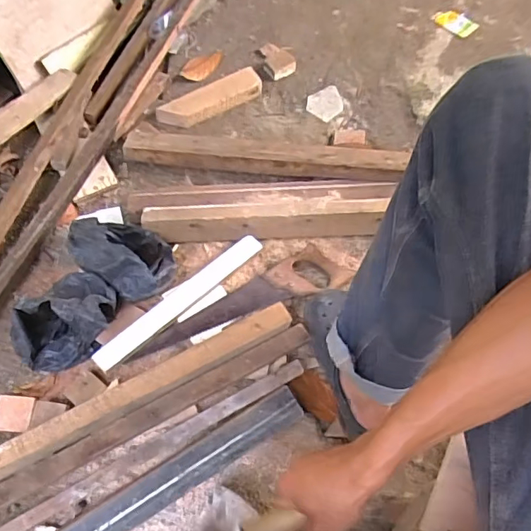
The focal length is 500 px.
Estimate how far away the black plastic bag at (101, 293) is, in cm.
83.2
